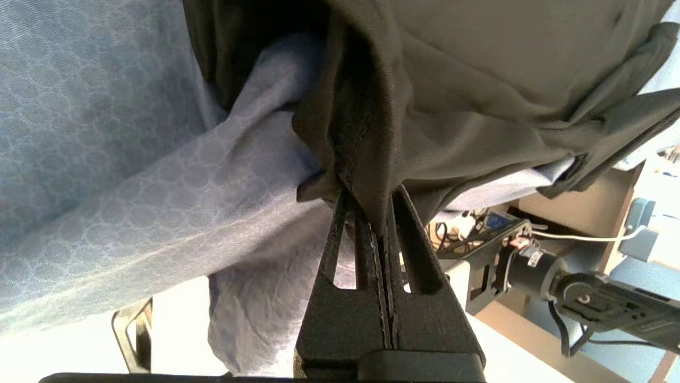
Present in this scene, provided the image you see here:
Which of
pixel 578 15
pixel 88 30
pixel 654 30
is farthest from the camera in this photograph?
pixel 654 30

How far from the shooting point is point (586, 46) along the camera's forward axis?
0.33m

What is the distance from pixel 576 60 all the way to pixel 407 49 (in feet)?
0.76

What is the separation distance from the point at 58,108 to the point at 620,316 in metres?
0.63

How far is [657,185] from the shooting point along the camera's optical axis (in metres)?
1.06

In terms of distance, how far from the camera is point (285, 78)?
118mm

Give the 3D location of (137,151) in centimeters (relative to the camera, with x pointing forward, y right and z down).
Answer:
(13.8, -8.0, -1.8)

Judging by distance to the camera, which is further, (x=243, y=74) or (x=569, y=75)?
(x=569, y=75)

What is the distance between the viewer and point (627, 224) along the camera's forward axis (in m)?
1.09

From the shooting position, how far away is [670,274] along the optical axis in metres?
1.15

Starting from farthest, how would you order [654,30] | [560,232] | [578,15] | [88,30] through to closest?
1. [560,232]
2. [654,30]
3. [578,15]
4. [88,30]

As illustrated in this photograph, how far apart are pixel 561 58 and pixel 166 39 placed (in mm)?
327

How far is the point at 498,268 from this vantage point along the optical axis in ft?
1.95

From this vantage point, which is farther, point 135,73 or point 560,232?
point 560,232

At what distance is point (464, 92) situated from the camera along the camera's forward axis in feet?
0.80

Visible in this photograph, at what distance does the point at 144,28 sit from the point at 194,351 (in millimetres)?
583

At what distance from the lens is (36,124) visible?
0.403 ft

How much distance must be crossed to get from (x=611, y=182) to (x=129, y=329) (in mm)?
1360

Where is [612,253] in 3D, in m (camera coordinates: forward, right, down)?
(1.146, 0.921, 0.192)

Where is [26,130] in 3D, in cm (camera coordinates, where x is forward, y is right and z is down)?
(12.3, -11.0, -2.3)

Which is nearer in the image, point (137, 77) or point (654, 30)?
point (137, 77)

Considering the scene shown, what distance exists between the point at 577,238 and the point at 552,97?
1.10 meters

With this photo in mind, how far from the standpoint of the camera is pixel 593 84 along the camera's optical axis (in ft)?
1.22
